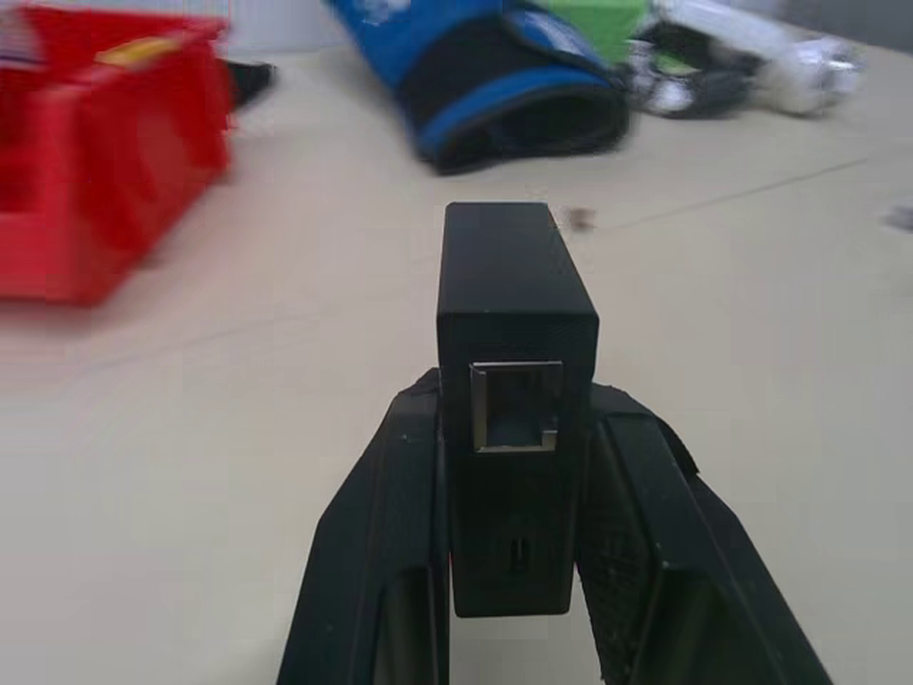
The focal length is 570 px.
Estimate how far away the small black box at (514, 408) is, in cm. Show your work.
Real size ≈ 1.8 cm
Edge pixels: (442, 411), (588, 406)
Size in the image = √((588 - 442)² + (411 - 406)²) = 146 px
Depth = focal length · real size / size in the image = 570 · 1.8 / 146 = 7.0 cm
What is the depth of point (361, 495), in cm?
6.7
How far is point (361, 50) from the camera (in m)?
0.403
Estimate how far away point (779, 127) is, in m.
0.427
